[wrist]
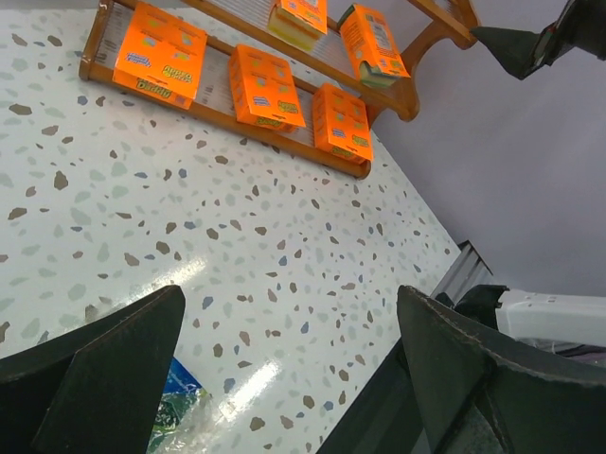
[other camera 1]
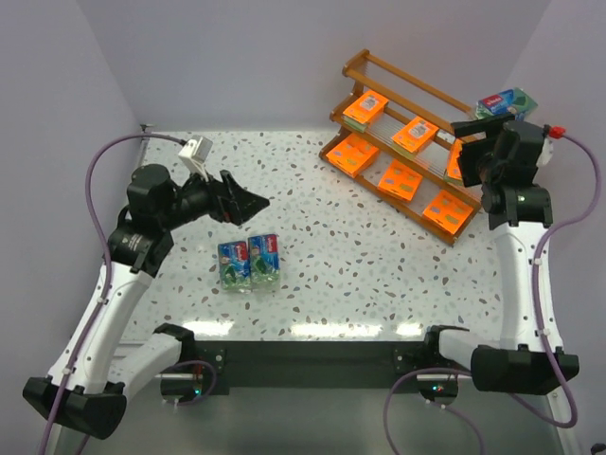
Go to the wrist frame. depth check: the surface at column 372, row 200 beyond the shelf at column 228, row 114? Yep.
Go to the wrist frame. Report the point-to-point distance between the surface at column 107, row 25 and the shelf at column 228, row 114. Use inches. I get 8.4 inches.
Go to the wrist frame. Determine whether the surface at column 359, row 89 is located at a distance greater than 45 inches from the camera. Nope.
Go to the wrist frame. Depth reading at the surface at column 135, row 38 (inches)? About 19.4 inches.
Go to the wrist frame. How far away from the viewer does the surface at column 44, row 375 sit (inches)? Close to 2.6 inches.
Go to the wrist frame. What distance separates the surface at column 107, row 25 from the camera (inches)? It's about 21.5 inches away.
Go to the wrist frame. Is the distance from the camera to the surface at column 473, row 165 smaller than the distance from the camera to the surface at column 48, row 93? Nope.
